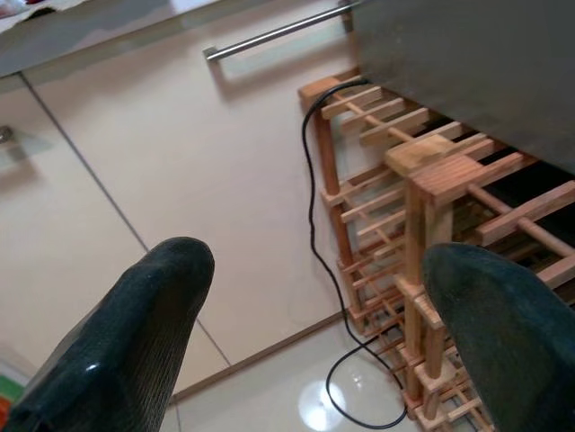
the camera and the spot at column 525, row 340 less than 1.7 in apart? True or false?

False

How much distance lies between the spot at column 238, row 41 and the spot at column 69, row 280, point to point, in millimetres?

395 mm

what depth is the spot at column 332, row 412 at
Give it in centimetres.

74.6 cm

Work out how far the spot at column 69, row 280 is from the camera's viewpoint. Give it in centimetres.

50.8 cm

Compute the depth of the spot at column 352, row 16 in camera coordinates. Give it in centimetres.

43.3 cm

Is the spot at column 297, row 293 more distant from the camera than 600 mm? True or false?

True

